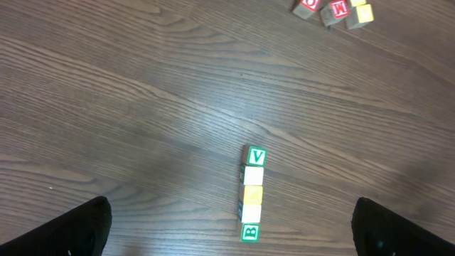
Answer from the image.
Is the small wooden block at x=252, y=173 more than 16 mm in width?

Yes

